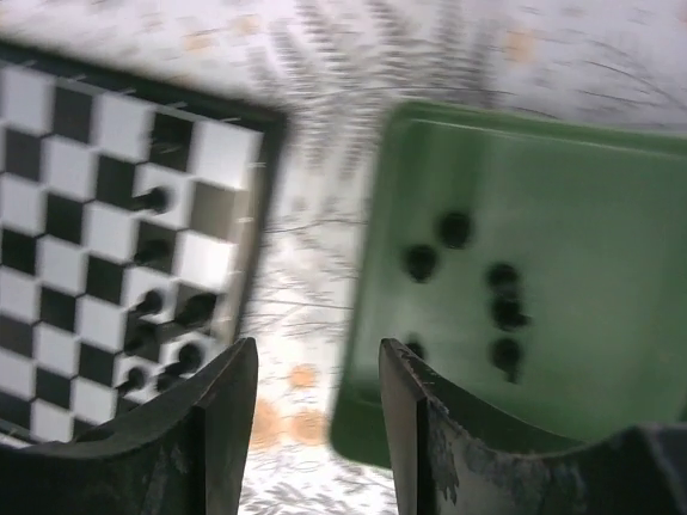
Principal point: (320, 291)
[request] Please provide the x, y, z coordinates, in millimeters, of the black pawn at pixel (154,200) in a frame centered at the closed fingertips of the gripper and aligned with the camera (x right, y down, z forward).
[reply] [-95, -73, 123]
